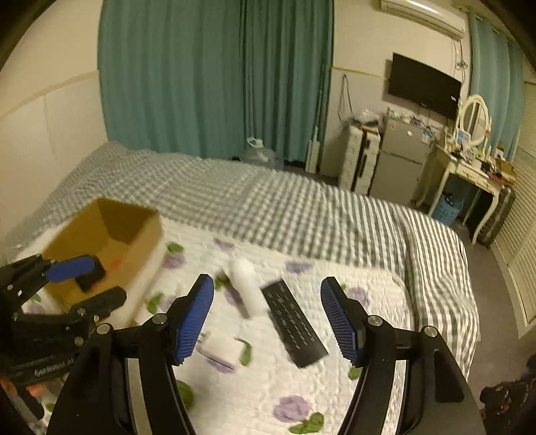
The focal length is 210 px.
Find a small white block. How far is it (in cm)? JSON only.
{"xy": [221, 347], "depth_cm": 24.4}
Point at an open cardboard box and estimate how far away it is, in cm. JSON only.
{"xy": [110, 241], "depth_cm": 36.8}
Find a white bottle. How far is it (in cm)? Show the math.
Pixel: (248, 286)
Opposite edges: (235, 290), (258, 281)
Apparent span = sqrt((258 - 235)^2 + (290 - 281)^2) = 25 px
True span ≈ 3.7 cm
Distance = focal length * true span / apparent span = 210 * 3.7 / 25 = 31.1 cm
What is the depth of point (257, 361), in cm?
23.4
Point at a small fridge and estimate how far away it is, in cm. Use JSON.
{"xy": [399, 164], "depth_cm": 138.4}
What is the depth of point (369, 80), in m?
1.358
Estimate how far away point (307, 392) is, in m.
0.197
